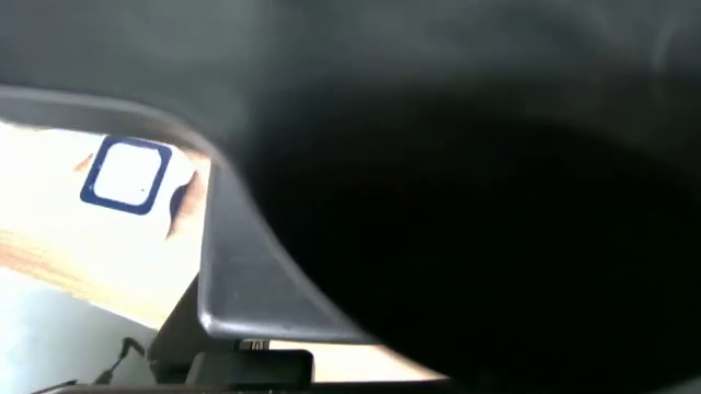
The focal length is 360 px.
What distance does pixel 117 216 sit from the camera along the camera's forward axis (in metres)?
0.449

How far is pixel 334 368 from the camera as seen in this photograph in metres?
0.420

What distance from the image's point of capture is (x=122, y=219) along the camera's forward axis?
44.9cm

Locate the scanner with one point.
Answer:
(125, 174)

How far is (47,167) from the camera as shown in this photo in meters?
0.458
